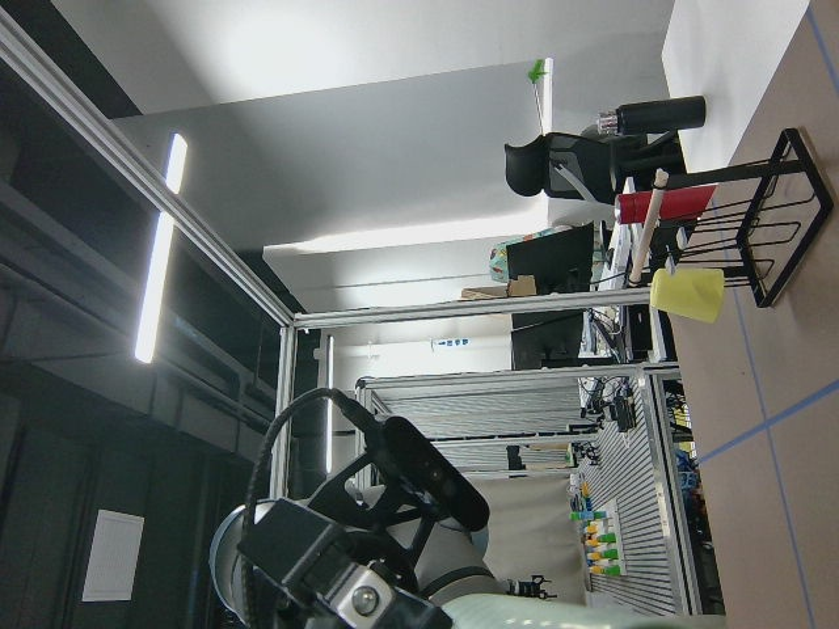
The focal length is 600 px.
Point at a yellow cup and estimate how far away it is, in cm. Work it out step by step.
Pixel: (691, 294)
Edges: (687, 269), (687, 316)
Apparent span = 316 - 269 = 47 px
Actual span ≈ 6.6 cm
Distance from the camera = focal length × actual span / apparent span = 600 × 6.6 / 47 = 84.3 cm
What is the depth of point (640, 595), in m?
2.18
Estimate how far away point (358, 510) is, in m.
0.36
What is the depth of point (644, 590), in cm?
212.3
